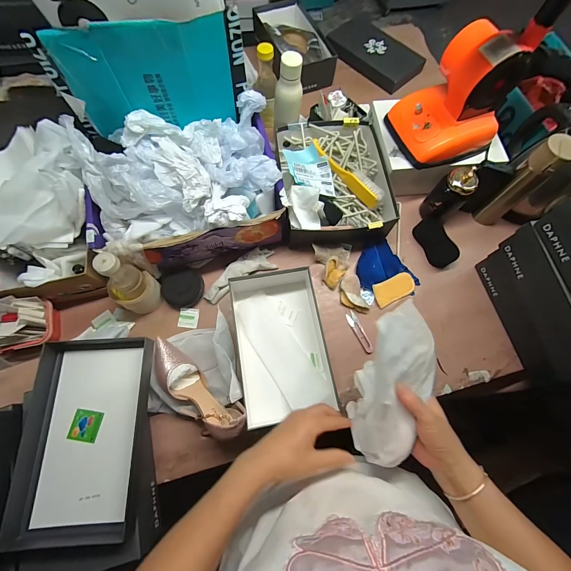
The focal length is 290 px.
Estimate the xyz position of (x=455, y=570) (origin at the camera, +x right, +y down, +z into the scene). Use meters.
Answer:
(0.126, 0.211, 0.214)

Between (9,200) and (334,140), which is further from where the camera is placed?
(334,140)

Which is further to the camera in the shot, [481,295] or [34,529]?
[481,295]

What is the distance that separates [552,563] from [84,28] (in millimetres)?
962

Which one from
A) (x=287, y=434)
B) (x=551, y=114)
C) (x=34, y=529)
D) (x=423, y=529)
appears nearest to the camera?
(x=423, y=529)

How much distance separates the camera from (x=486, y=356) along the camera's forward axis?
0.66m

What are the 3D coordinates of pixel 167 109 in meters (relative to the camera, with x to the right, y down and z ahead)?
(-0.255, -0.380, 0.624)

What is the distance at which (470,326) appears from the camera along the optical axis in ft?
2.24

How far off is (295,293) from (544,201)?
0.66 m

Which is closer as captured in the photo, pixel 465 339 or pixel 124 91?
pixel 124 91

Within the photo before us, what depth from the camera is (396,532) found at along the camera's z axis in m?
0.26

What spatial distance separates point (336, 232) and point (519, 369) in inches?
20.08

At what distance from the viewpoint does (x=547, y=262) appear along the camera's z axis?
1.743ft

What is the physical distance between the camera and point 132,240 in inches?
22.53

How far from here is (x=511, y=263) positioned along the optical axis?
0.61 meters

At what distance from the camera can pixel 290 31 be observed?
0.91 meters

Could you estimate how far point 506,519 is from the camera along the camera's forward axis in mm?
333

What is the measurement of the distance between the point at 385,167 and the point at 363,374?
1.725 feet

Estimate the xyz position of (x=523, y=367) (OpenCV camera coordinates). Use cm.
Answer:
(52.5, 18.1, 63.7)

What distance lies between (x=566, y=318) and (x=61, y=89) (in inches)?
40.70

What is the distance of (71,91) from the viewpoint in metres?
0.56

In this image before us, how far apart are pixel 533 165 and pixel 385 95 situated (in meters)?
0.49

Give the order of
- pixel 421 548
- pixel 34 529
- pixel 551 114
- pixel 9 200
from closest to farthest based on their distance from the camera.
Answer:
pixel 421 548, pixel 34 529, pixel 9 200, pixel 551 114
